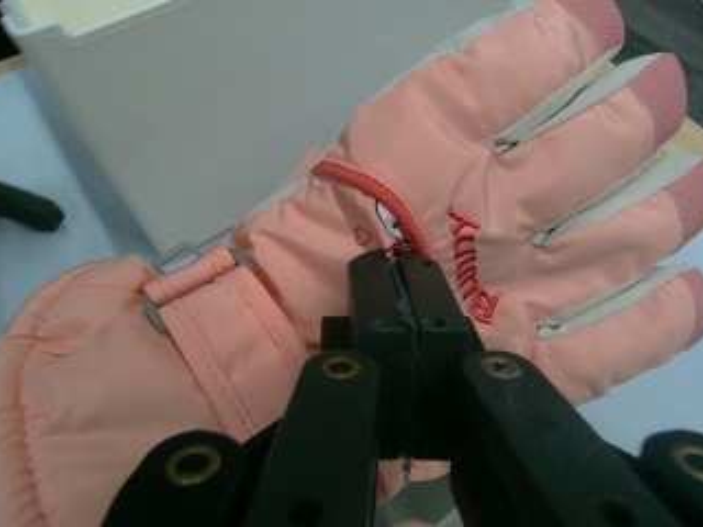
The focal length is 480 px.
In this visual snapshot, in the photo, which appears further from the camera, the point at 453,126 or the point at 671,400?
the point at 671,400

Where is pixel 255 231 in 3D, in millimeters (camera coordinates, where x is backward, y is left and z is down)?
(-127, 25, -8)

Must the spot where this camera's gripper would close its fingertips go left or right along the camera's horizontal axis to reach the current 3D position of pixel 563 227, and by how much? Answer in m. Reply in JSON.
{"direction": "right", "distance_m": 0.051}

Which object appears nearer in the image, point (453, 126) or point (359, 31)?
point (453, 126)

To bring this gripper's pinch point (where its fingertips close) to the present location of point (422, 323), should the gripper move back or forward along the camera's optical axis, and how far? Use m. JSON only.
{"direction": "back", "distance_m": 0.033}

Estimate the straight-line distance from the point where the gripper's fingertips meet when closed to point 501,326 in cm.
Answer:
3.9

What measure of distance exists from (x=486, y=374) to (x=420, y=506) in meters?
0.179

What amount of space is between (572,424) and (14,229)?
32.9 centimetres

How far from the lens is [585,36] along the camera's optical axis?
0.427 feet

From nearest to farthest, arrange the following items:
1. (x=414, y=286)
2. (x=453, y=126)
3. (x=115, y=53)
(x=414, y=286) < (x=453, y=126) < (x=115, y=53)

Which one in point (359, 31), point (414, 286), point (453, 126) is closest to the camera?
point (414, 286)

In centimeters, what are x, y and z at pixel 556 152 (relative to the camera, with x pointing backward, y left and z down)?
(-12.6, -5.4, -2.9)

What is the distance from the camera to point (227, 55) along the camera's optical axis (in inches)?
7.82

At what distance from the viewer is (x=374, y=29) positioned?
237 mm

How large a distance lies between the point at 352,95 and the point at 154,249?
14.6 cm

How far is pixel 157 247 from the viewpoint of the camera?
264 millimetres

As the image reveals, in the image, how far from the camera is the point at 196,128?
217 mm

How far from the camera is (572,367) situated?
12.5 cm

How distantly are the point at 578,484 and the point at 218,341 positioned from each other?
74 mm

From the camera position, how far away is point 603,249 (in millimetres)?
131

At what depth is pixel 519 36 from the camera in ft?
0.417

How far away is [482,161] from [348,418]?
0.087 meters

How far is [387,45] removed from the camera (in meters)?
0.251

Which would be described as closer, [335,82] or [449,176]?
[449,176]

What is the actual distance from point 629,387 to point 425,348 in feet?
0.727

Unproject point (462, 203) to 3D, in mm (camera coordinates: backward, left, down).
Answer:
(-123, -28, -15)

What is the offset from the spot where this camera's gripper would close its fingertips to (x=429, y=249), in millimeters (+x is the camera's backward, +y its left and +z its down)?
(-8, -11, -10)
